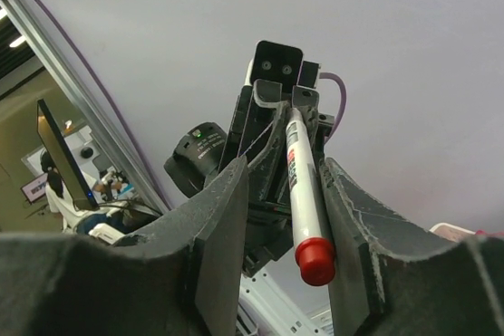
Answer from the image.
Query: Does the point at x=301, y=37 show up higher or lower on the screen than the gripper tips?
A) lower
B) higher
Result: B)
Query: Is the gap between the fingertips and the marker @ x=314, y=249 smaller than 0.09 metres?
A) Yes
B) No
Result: A)
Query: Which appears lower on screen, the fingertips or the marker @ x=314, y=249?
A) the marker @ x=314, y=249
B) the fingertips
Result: A)
